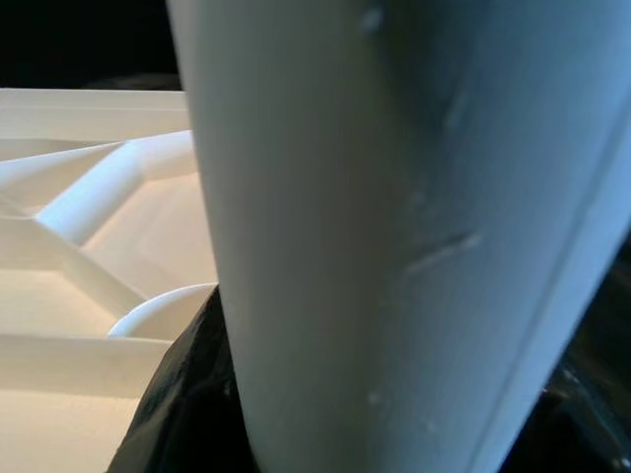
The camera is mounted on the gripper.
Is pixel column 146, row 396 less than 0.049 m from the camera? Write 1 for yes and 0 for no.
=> 0
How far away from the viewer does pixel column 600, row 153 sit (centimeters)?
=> Approximately 4.8 cm.
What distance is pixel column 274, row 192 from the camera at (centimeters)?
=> 4.9 cm.
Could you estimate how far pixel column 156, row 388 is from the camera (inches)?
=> I'd say 2.5 in.
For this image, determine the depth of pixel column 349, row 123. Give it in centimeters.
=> Estimated at 4.2 cm.
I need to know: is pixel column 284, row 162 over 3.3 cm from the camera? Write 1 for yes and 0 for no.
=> 1
